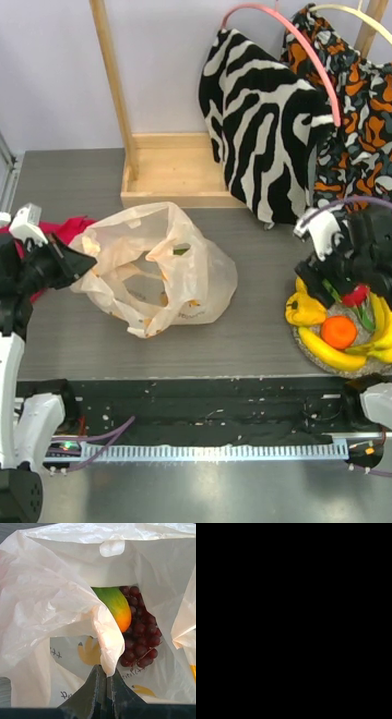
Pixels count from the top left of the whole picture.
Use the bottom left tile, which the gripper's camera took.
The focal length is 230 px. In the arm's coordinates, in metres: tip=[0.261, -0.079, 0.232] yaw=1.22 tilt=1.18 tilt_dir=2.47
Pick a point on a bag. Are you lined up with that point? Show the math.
Bag: at (42, 590)
Where the gripper would land if lowered straight down: (14, 678)
Error right in the image ≈ -0.036 m (measured in the arm's xy plane; from this camera angle, the point appears right of the landing spot)
Error up in the image ≈ 0.057 m
Image right, in the arm's axes = (cos(yaw), sin(yaw)) = (cos(1.22), sin(1.22)) = (0.344, 0.939)
Image up, in the arm's axes = (-sin(yaw), cos(yaw)) = (-0.939, 0.344)
Move = error right · image right + error up · image up = -0.036 · (0.344, 0.939) + 0.057 · (-0.939, 0.344) = (-0.066, -0.014) m
Goal = tip + move = (0.261, -0.079) + (-0.066, -0.014) = (0.195, -0.093) m
Distance to move = √((-0.066)² + (-0.014)²) = 0.067 m
Lined up (within 0.02 m)? 0.067 ≥ 0.02, so no
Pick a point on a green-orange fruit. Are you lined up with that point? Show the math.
Green-orange fruit: at (114, 607)
Where the gripper would land if lowered straight down: (14, 678)
Error right in the image ≈ 0.140 m
Error up in the image ≈ 0.121 m
Image right, in the arm's axes = (cos(yaw), sin(yaw)) = (cos(1.22), sin(1.22)) = (0.344, 0.939)
Image up, in the arm's axes = (-sin(yaw), cos(yaw)) = (-0.939, 0.344)
Move = error right · image right + error up · image up = 0.140 · (0.344, 0.939) + 0.121 · (-0.939, 0.344) = (-0.065, 0.173) m
Goal = tip + move = (0.261, -0.079) + (-0.065, 0.173) = (0.196, 0.094) m
Distance to move = √((-0.065)² + 0.173²) = 0.185 m
Lined up (within 0.02 m)? 0.185 ≥ 0.02, so no
